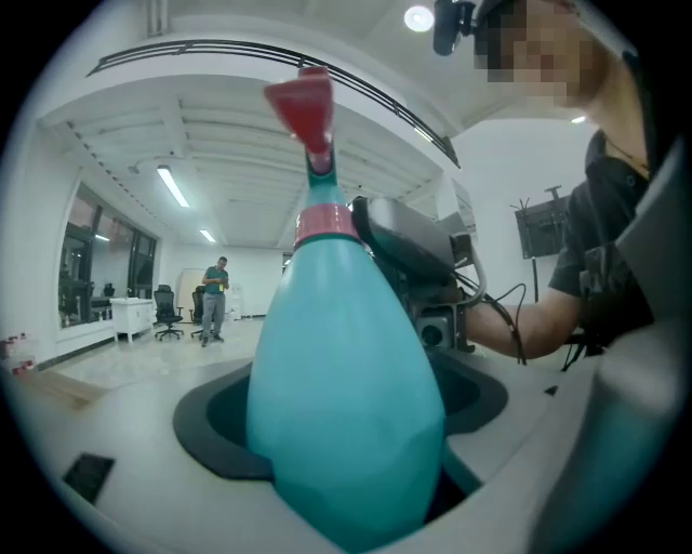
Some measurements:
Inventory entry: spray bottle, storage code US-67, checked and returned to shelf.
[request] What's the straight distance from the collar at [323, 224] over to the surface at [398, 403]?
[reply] 72 mm
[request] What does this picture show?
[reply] A fisheye view of a teal spray bottle with a red top close to the camera, with a person at the right and another standing in a bright white room behind.
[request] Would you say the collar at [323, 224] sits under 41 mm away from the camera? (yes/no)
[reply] no
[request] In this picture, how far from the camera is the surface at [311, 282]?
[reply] 57 mm
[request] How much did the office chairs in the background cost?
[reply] Can't tell from the photo.
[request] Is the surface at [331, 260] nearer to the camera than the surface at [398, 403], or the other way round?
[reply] the surface at [398, 403]
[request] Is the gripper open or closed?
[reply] It can't be determined, because the gripper's jaws aren't clearly visible.
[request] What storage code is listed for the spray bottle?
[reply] The storage code listed is US-67.
